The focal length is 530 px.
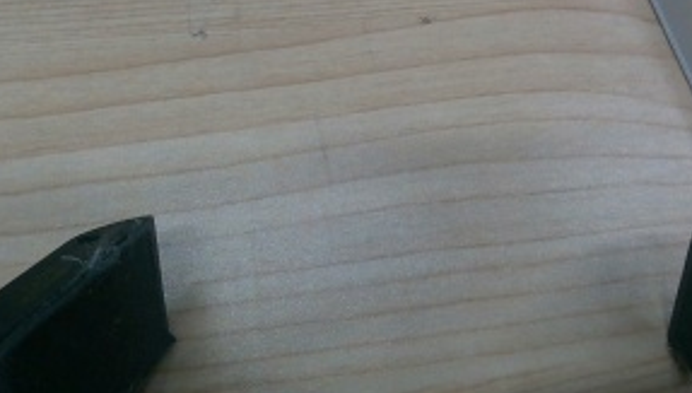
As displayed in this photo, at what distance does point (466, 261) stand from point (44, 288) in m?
0.070

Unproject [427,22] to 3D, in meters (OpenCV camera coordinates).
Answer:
(0.020, -0.043, 0.130)

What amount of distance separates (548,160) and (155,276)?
0.081m

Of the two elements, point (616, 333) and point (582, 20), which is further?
point (582, 20)

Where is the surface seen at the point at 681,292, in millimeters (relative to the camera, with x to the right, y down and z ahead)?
(53, 15, 79)

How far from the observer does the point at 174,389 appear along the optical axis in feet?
0.302

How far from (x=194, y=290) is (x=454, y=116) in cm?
6.6

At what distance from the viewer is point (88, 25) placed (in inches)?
5.21

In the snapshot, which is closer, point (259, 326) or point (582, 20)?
point (259, 326)

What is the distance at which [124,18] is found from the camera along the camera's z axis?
133 millimetres

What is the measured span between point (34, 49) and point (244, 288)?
81 mm

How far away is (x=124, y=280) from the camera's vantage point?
7.5cm

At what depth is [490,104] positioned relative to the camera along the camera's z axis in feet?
0.387

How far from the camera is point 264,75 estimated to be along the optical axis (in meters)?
0.124

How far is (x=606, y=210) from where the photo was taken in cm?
10.5

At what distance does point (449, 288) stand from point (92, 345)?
0.061 meters

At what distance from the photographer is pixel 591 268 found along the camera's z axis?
99 mm

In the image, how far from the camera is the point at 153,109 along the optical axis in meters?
0.120

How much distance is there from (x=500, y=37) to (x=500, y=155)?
34mm

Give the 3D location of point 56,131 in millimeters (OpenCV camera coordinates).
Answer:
(-63, -14, 118)

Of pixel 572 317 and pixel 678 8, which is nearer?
pixel 572 317
